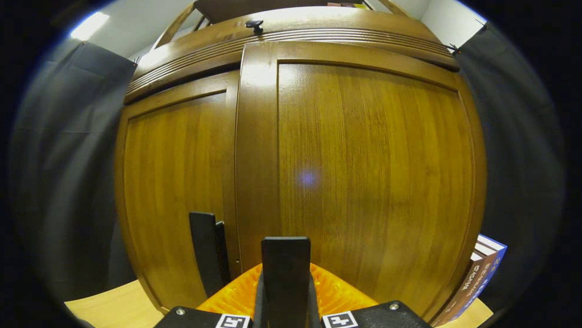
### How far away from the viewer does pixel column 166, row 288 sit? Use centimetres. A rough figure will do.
21 cm.

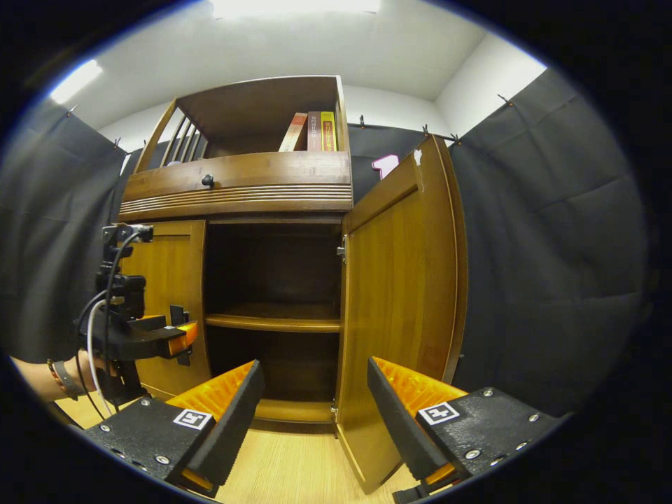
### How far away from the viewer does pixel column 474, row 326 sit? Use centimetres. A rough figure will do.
90 cm.

